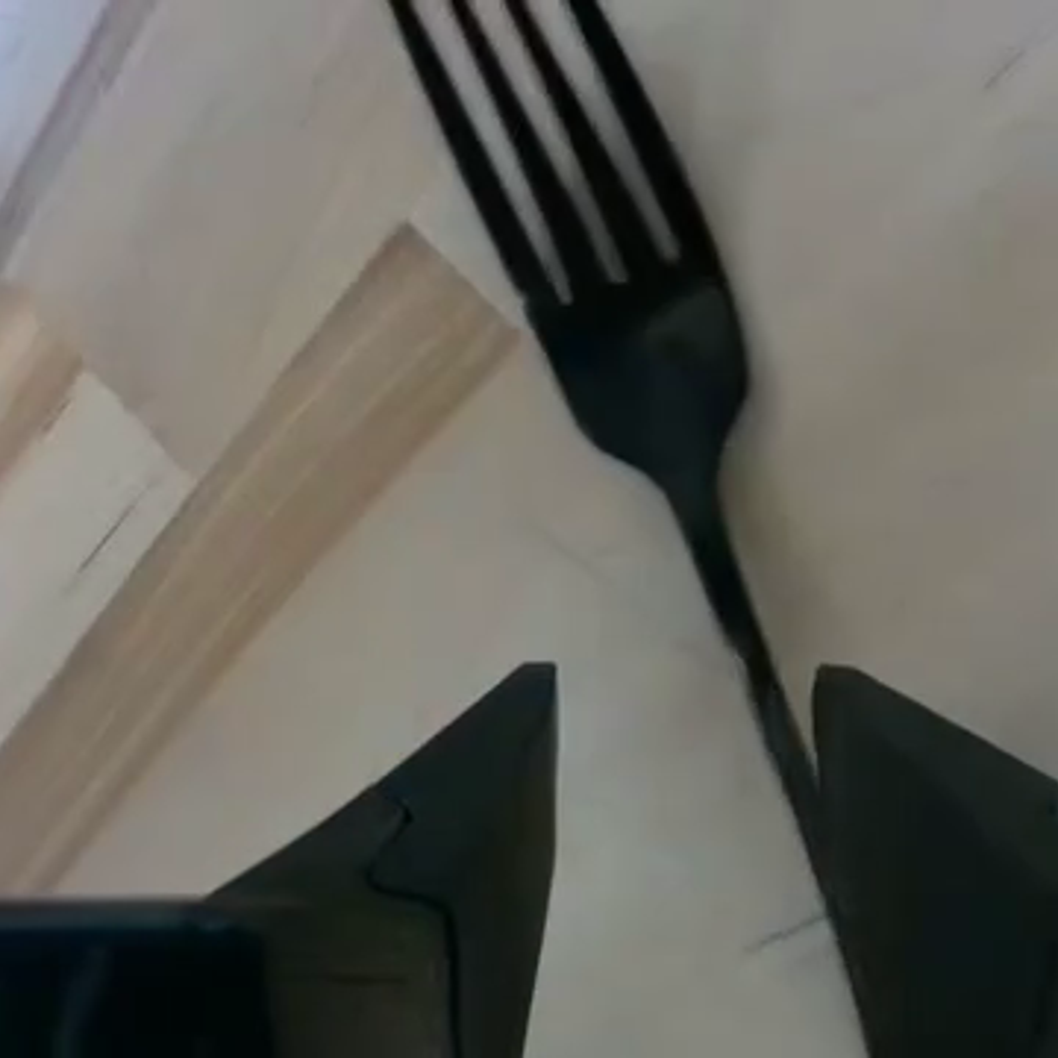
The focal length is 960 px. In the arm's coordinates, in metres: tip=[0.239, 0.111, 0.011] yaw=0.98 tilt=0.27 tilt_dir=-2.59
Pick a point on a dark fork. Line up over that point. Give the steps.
Dark fork: at (639, 327)
Where the gripper would land: (716, 639)
Offset right in the picture: about -0.011 m
Offset up in the picture: about 0.042 m
Picture right, in the arm's axes = (cos(yaw), sin(yaw)) = (cos(0.98), sin(0.98)) = (0.557, 0.830)
Picture up, in the arm's axes = (-sin(yaw), cos(yaw)) = (-0.830, 0.557)
Move = offset right * picture right + offset up * picture up = -0.011 * (0.557, 0.830) + 0.042 * (-0.830, 0.557) = (-0.041, 0.014) m
Goal = tip + move = (0.239, 0.111) + (-0.041, 0.014) = (0.198, 0.125) m
Length of the move = sqrt((-0.041)^2 + 0.014^2) = 0.043 m
Lined up already (within 0.02 m)? 0.043 >= 0.02, so no
